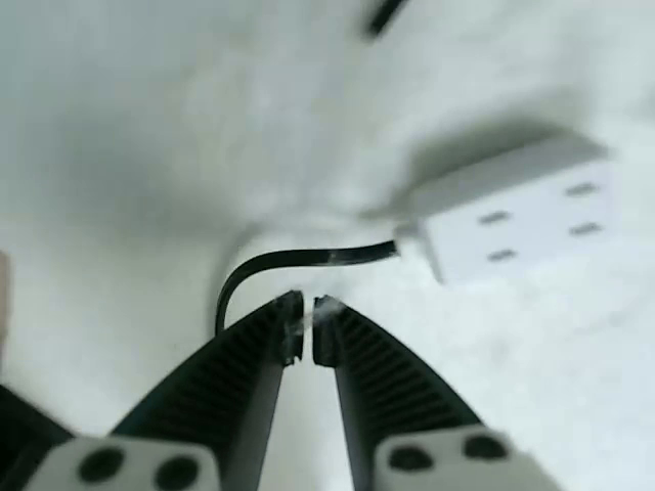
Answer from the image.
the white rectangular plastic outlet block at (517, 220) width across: 3.3 centimeters
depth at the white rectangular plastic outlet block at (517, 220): 12.4 centimeters
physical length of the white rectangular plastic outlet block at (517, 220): 6.0 centimeters
